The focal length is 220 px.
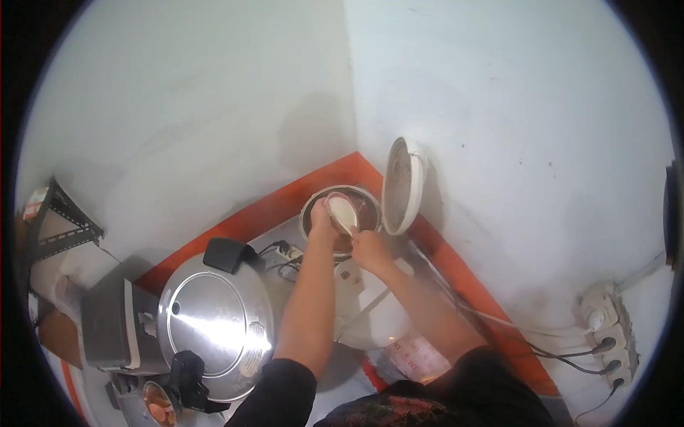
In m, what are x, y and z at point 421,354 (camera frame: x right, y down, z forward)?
(0.243, 0.468, 0.594)

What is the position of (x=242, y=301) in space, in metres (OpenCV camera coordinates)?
(-0.221, 0.180, 0.389)

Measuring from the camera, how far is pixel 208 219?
2.191 feet

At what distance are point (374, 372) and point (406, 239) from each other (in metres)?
0.51

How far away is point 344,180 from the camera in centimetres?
94.3

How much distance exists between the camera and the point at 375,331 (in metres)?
0.46

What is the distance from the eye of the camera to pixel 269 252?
33.61 inches

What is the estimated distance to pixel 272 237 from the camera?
0.85 meters

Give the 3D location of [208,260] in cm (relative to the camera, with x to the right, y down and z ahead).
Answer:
(-33.1, 10.7, 42.8)

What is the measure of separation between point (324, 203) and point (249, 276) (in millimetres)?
250

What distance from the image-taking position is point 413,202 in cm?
43.4

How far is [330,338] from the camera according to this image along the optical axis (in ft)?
1.12

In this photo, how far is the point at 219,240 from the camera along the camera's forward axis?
0.43 metres

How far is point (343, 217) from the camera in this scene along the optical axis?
54.2cm

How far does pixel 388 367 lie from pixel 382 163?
0.69 metres
